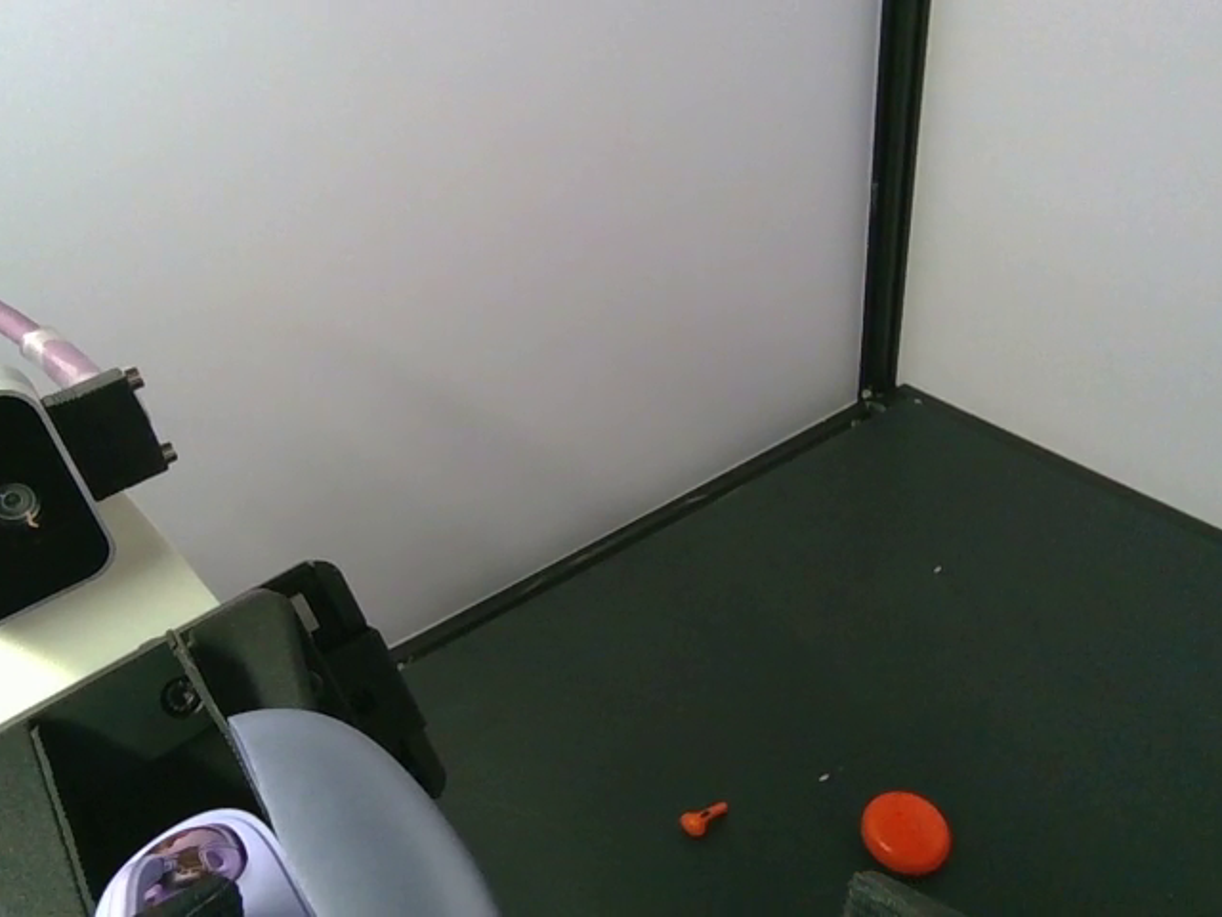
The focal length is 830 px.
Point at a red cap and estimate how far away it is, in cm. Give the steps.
Pixel: (902, 822)
Opposite edges: (862, 832), (949, 832)
Size in pixels = 949 − 862 = 87 px
Actual size ≈ 5.1 cm
Depth = focal length × actual size ÷ size in pixels = 830 × 5.1 ÷ 87 = 48.7 cm
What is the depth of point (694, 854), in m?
0.53
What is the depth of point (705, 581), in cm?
72.6
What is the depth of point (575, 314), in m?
0.73
